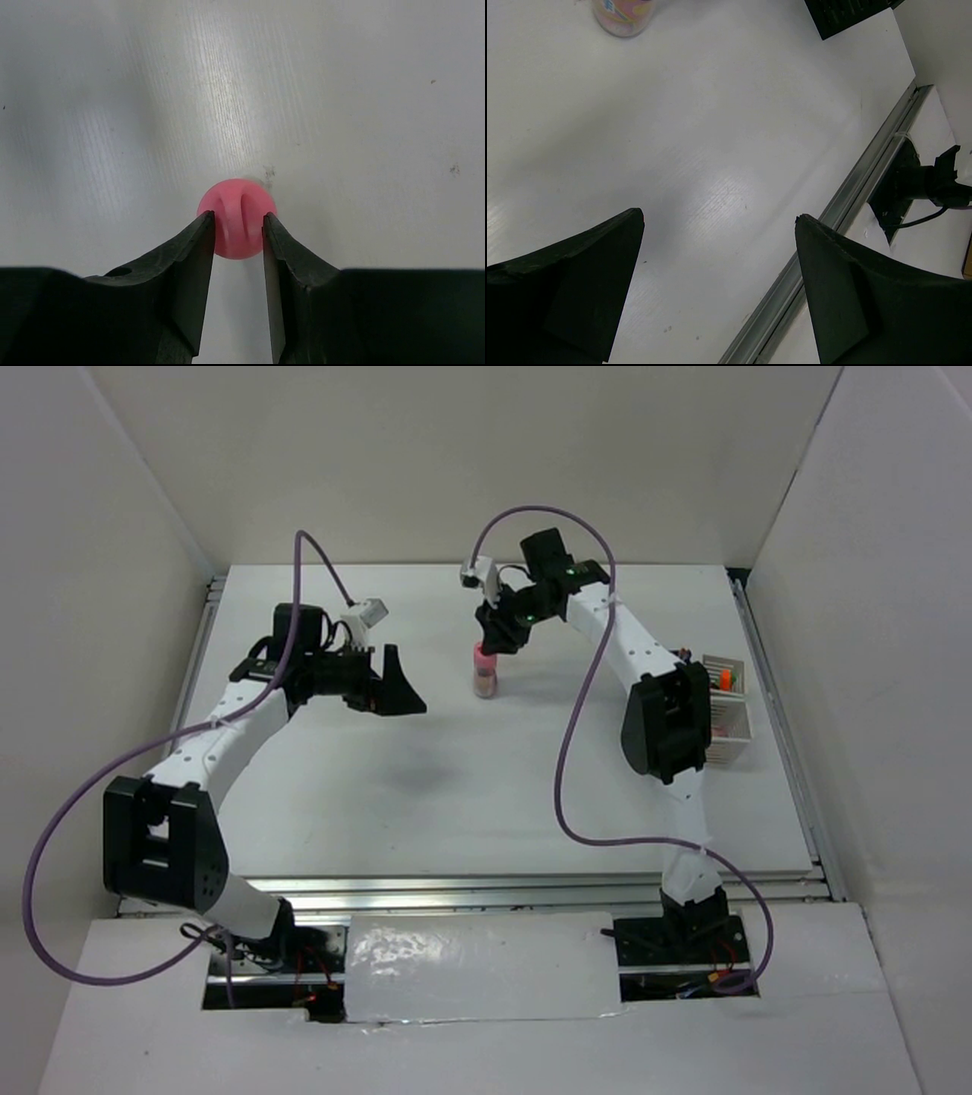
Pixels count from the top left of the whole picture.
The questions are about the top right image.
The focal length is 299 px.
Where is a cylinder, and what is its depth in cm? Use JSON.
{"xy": [623, 14], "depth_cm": 25.4}
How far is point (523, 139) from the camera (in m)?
0.246
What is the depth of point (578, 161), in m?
0.270
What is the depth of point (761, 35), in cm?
39.9
